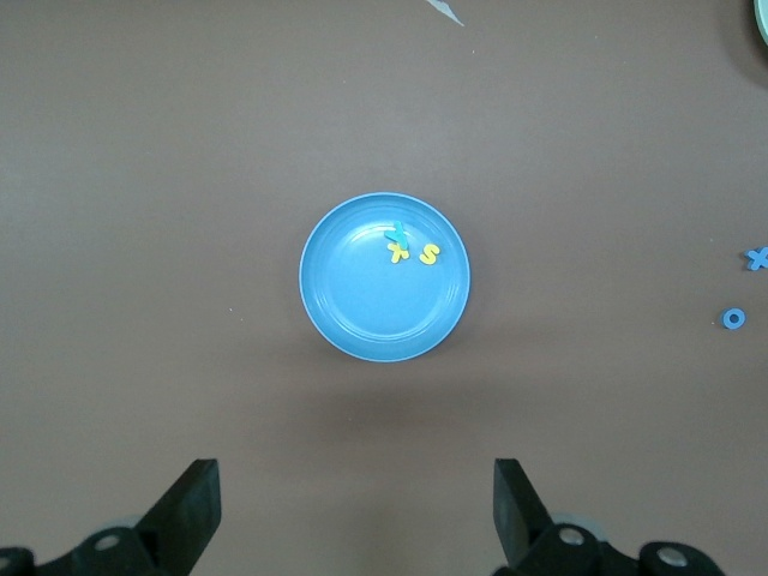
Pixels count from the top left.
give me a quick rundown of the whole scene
A blue plate sits on a plain grey-brown surface with a few small letter-shaped pieces on it, two yellow and one teal-blue. Two more small blue pieces, an X shape and a ring, lie off to the right, and bits of other pale objects show at the top edge and top right corner. The two black gripper fingers reach in from the bottom.
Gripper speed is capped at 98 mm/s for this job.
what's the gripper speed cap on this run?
The gripper speed cap is 98 mm/s.
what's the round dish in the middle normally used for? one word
Eating
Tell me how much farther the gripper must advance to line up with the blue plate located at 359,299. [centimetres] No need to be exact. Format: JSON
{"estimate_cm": 40}
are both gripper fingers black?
Yes, both fingers are black.
